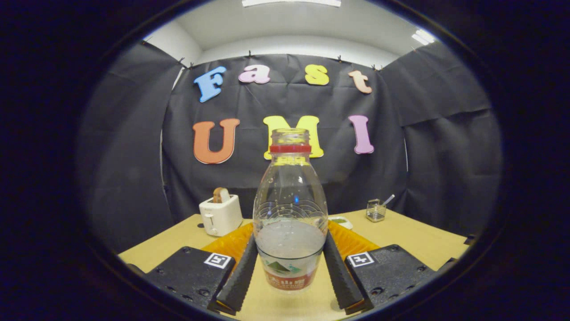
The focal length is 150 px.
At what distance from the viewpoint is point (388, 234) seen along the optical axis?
1.370 ft

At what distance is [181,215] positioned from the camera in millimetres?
724

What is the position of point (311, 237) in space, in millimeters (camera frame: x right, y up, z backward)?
(15, -57, -89)

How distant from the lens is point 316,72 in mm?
875

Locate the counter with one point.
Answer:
[413, 238]

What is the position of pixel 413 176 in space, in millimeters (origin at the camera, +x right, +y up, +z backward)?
(945, -89, -816)

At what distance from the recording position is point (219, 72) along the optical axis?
0.806 m

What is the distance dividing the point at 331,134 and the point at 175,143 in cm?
100.2

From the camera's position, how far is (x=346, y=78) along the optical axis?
89.3 centimetres

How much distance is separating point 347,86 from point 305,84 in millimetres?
329

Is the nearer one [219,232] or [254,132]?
[219,232]

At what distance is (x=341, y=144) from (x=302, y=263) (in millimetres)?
856

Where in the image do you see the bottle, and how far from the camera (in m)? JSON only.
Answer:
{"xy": [290, 210], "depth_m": 0.089}

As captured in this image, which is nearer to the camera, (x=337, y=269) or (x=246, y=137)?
(x=337, y=269)

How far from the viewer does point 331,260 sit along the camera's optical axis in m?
0.079

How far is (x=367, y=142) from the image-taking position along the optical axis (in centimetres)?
86.9

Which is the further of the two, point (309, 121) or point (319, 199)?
point (309, 121)

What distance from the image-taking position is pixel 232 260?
6.6 cm

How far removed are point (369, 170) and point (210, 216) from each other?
0.938 meters
